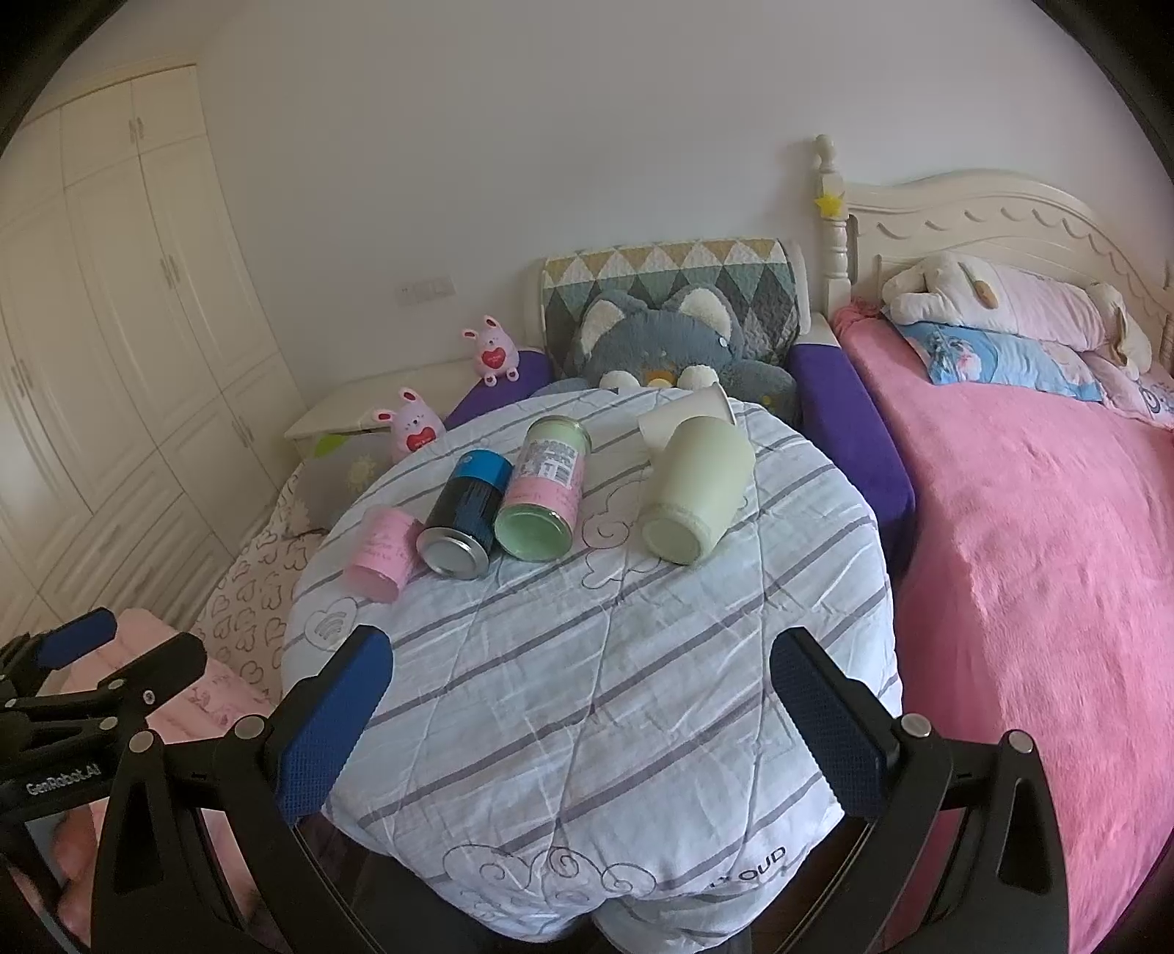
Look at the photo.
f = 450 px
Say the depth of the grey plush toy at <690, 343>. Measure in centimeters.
94.0 cm
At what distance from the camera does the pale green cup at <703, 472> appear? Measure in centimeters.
32.4 cm
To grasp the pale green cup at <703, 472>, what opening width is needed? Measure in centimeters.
7.1 cm
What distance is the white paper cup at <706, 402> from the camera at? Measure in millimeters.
399 mm
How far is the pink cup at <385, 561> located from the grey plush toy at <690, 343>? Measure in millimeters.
821 mm
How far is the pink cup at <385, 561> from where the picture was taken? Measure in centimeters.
35.5 cm
